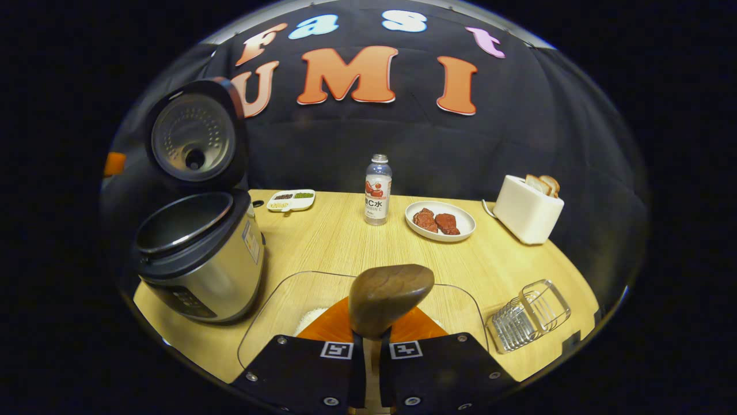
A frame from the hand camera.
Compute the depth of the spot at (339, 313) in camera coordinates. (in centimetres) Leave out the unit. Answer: 10.0
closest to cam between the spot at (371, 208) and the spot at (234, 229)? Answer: spot at (234, 229)
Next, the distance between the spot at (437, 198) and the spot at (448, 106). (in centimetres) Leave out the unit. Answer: 40.8
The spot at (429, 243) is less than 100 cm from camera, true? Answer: Yes
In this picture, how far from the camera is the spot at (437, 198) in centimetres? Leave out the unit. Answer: 67.8
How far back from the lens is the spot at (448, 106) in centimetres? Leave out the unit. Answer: 53.4
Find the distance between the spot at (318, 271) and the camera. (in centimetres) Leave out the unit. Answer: 32.3
